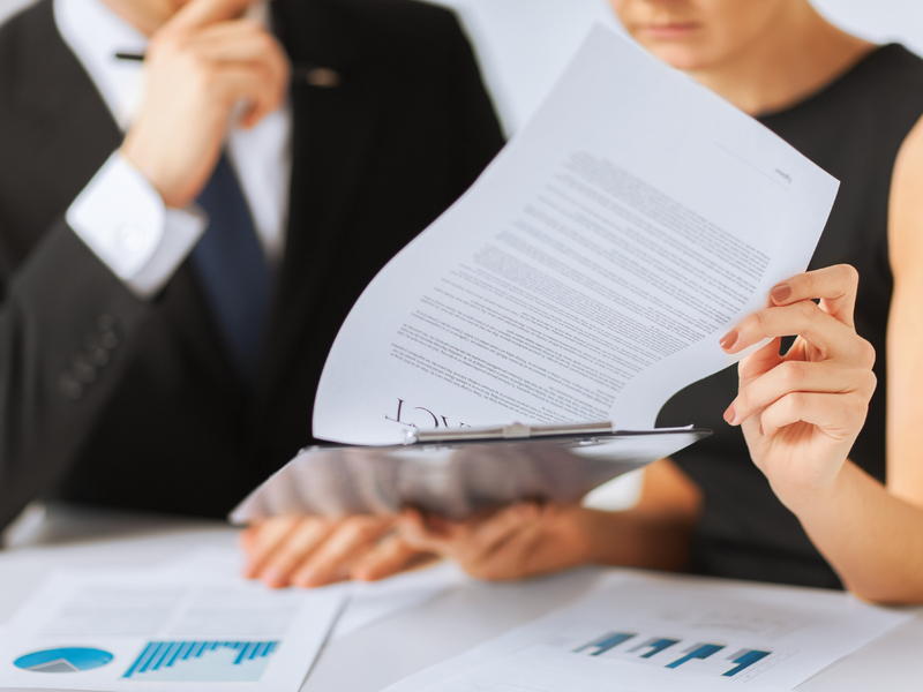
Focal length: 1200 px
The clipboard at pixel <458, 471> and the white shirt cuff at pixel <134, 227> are 35.6 centimeters apart.
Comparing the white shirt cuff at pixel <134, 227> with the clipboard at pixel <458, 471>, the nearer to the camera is the clipboard.
